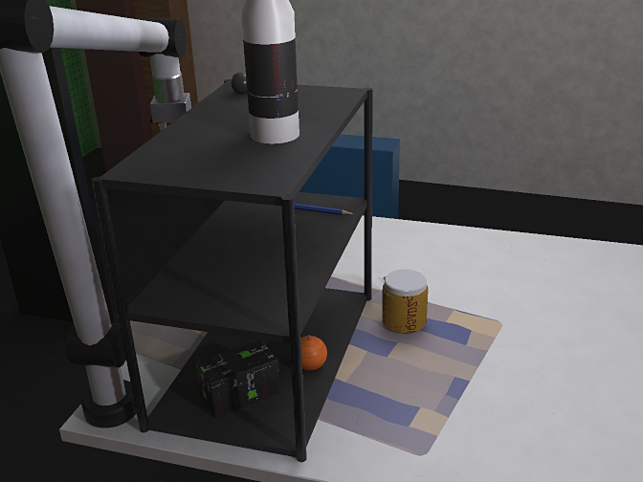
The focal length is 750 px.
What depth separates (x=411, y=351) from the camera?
4.636 feet

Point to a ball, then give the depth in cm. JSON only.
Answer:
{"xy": [239, 82], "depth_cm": 132.5}

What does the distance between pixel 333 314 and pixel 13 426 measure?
147.4cm

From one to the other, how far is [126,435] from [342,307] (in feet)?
1.646

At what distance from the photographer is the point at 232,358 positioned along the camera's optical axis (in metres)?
1.271

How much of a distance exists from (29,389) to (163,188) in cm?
189.3

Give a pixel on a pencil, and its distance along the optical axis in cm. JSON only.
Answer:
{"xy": [321, 209], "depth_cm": 141.2}

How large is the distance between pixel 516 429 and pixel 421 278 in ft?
1.156

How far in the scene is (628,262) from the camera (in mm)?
1679

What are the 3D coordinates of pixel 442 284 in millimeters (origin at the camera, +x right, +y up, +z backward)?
(264, -95, -1620)

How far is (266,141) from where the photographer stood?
3.705 ft

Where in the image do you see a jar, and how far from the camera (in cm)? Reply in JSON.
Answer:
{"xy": [405, 301], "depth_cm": 142.1}

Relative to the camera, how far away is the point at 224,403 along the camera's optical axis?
4.081ft

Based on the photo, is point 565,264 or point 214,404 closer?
point 214,404

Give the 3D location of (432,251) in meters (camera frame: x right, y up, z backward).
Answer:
(0.260, -0.026, -1.746)

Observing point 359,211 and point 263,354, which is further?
point 359,211

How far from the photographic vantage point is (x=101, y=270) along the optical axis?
2.845m

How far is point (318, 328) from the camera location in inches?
57.68

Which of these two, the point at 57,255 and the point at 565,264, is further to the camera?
the point at 565,264

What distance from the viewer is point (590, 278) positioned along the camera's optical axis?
5.324 feet
